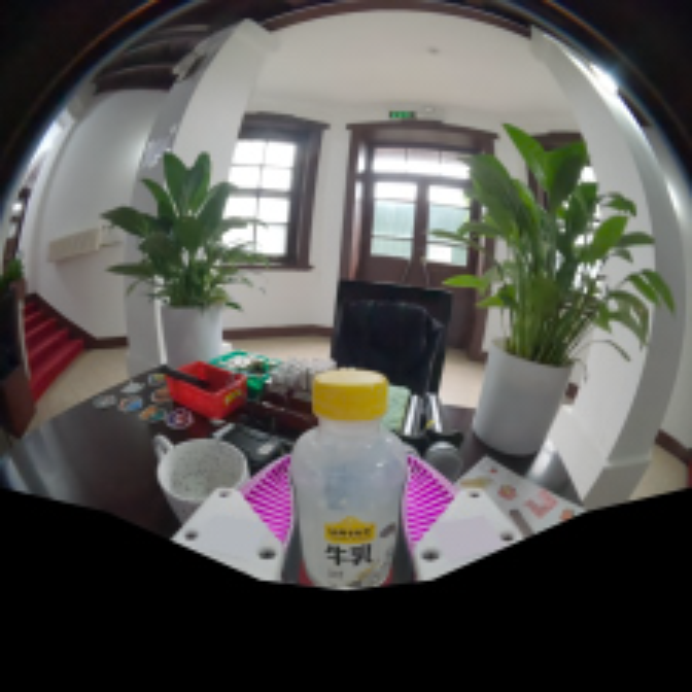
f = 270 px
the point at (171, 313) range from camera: 0.5 m
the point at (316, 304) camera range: 3.5 m
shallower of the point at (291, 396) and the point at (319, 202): the point at (291, 396)
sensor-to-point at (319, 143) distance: 2.8 m
